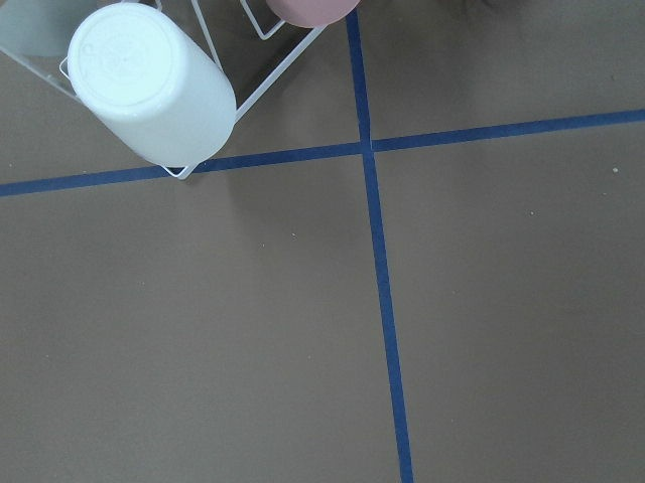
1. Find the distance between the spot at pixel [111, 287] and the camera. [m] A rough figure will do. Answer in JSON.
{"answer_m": 0.38}
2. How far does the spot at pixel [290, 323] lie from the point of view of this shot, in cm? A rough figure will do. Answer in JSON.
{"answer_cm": 38}
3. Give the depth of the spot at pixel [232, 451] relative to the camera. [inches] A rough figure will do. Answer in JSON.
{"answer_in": 15}
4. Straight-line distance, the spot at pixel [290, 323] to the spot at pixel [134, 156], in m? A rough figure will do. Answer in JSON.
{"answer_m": 0.19}
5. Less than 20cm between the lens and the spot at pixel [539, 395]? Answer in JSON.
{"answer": false}
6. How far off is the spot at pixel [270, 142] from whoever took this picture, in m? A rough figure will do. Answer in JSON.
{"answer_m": 0.38}
